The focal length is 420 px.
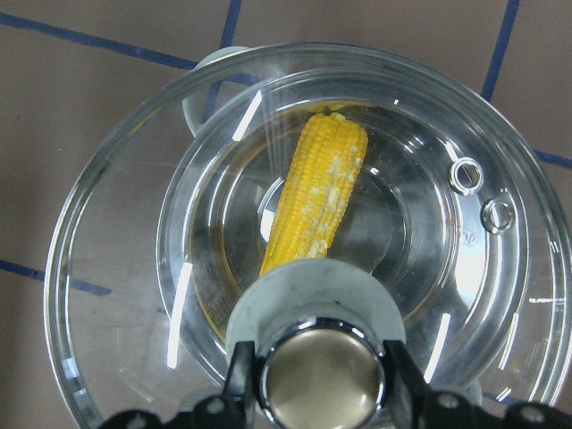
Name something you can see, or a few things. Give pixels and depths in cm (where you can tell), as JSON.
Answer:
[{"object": "corn", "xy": [316, 196], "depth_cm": 29.7}, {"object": "glass", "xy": [116, 268]}]

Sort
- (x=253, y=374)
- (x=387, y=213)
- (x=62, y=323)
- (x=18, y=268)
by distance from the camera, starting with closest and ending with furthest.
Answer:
(x=253, y=374) → (x=62, y=323) → (x=387, y=213) → (x=18, y=268)

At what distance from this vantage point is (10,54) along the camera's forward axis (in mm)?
394

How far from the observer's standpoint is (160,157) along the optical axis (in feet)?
1.165

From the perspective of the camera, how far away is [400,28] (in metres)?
0.371

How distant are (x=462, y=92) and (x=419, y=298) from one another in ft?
0.497

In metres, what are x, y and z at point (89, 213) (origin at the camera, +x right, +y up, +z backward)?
(-0.090, 0.001, -0.189)

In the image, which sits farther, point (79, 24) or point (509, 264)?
point (79, 24)

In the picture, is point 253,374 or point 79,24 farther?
point 79,24

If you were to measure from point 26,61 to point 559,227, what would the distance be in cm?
45.3

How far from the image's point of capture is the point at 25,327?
17.02 inches

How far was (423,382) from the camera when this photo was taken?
0.123m

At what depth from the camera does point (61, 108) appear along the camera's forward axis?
15.66 inches

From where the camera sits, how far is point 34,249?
0.420 meters

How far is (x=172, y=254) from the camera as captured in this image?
0.269 metres

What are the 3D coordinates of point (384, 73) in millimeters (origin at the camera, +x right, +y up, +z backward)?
(49, 71, -210)

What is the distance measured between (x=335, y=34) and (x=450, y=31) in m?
0.102

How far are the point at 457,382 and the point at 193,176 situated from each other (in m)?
0.200
